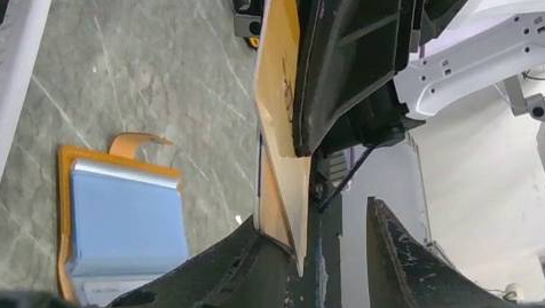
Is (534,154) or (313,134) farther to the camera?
(534,154)

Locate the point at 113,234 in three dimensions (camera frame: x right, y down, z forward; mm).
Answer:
(-100, 51, 336)

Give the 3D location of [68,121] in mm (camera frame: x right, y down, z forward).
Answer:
(-133, -21, 350)

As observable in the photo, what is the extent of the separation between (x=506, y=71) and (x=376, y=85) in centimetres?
35.9

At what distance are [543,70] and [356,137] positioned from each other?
0.597 metres

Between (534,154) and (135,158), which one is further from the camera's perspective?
(534,154)

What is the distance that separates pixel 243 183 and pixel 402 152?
0.649 m

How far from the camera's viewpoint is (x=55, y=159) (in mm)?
333

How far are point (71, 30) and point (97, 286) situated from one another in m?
0.182

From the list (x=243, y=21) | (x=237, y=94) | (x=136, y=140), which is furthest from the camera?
(x=243, y=21)

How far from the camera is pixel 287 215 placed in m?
0.125

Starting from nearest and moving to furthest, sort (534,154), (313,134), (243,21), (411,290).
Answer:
(411,290) → (313,134) → (243,21) → (534,154)

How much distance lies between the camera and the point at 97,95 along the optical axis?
378mm

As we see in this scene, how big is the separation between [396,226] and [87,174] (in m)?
0.267

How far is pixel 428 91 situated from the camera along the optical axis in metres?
0.540

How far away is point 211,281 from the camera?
0.283 ft

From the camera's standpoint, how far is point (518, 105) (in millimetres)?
963

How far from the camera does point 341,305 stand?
587mm

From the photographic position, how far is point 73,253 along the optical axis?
0.312 m

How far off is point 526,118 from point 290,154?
56.84 inches

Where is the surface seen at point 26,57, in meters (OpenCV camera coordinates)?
(-0.129, -0.052, 0.285)

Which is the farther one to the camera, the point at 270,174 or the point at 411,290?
the point at 270,174

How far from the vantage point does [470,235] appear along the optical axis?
2.082 metres
